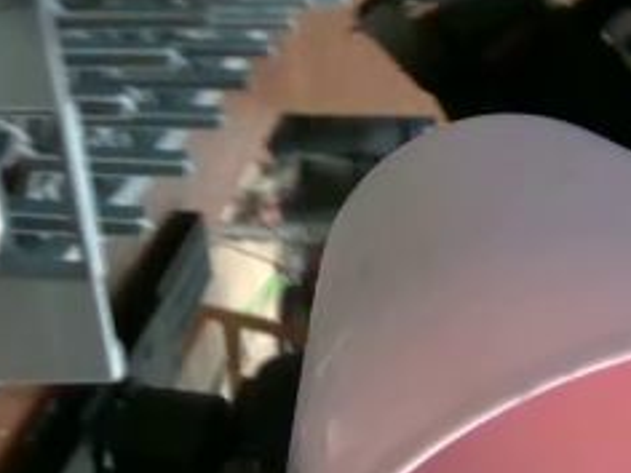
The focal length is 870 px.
> Estimate the distance between the camera and pixel (70, 402). [centimetres] Digits only.
47.2
> If you measured straight from pixel (52, 204) to pixel (25, 407) with a ruler, what would you get? [centimetres] Digits only.
19.1
> Let me know the depth of pixel (573, 434). [centimetres] Digits only.
14.0
> the depth at pixel (25, 407)? [centimetres] Digits only.
44.5
> Let me know the depth of pixel (52, 204). [centimetres] Digits only.
29.3
